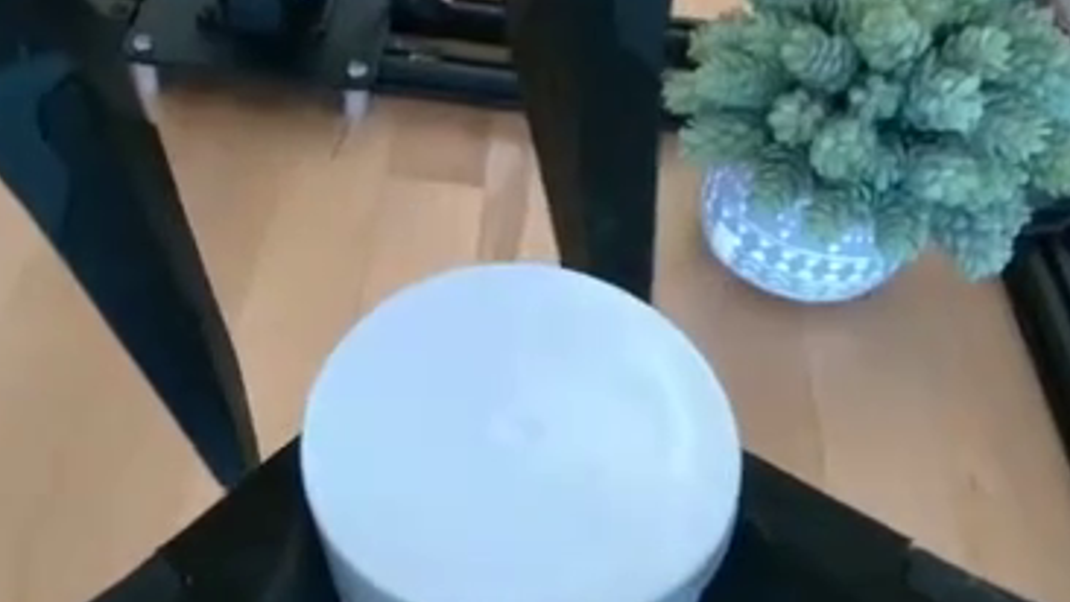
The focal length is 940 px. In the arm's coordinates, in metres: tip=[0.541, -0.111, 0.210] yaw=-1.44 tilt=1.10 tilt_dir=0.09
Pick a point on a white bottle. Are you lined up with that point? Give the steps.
White bottle: pixel (521, 556)
Going straight down, the gripper lands at: (508, 482)
Gap right in the image: about -0.004 m
Gap up in the image: about -0.023 m
Image right, in the arm's axes = (cos(yaw), sin(yaw)) = (cos(-1.44), sin(-1.44)) = (0.130, -0.991)
Image up, in the arm's axes = (-sin(yaw), cos(yaw)) = (0.991, 0.130)
Move = gap right * image right + gap up * image up = -0.004 * (0.130, -0.991) + (-0.023) * (0.991, 0.130) = (-0.023, 0.001) m
Target = tip + move = (0.541, -0.111) + (-0.023, 0.001) = (0.518, -0.110) m
Distance to move = sqrt((-0.023)^2 + 0.001^2) = 0.023 m
Lined up (within 0.02 m)? 0.023 >= 0.02, so no
